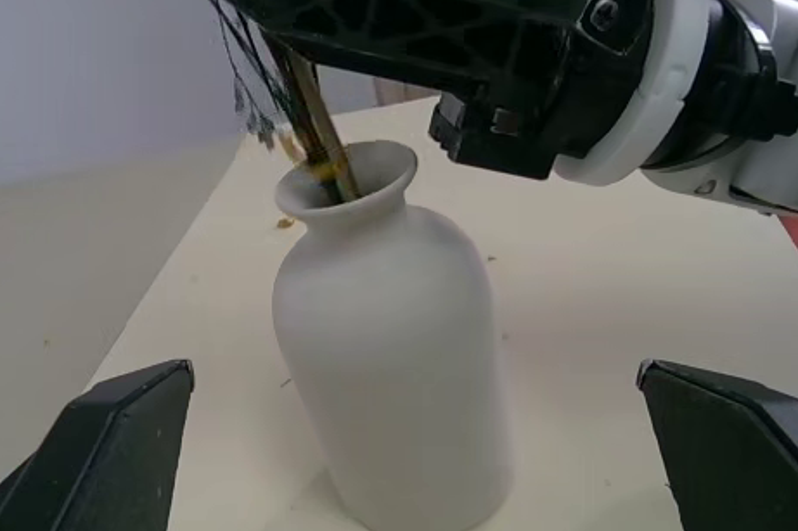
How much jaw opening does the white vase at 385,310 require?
It's about 7 cm across.
